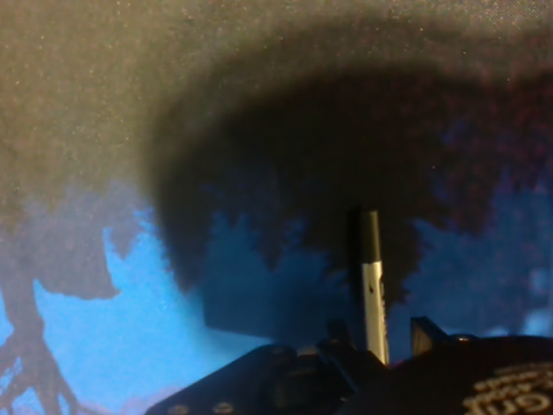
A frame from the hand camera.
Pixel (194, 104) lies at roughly 208 mm from the camera.
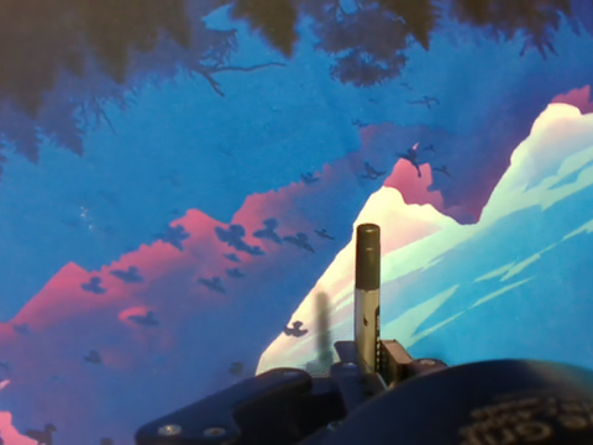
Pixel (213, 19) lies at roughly 356 mm from the camera.
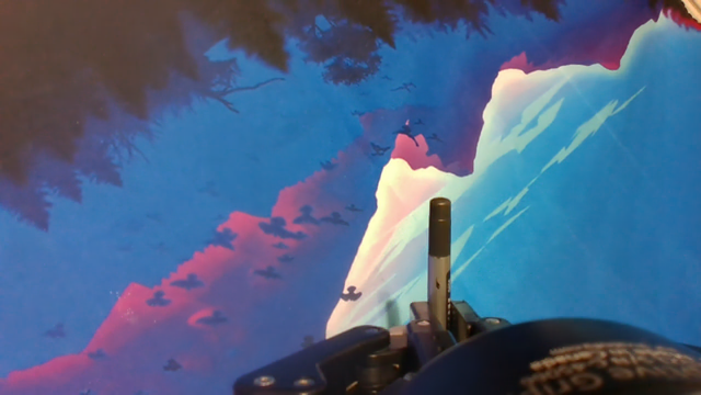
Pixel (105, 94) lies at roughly 335 mm from the camera.
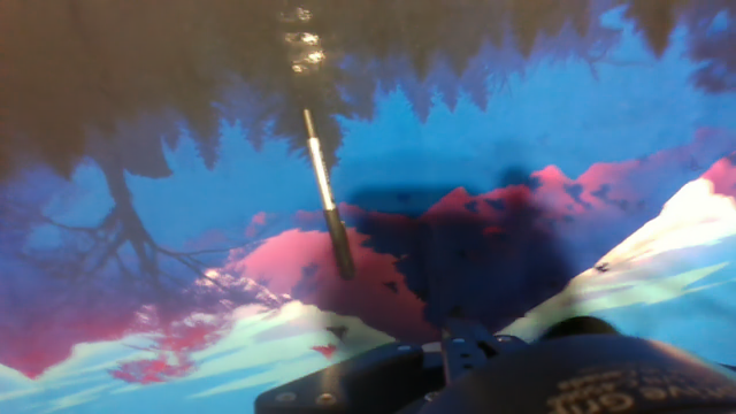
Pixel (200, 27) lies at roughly 383 mm from the camera.
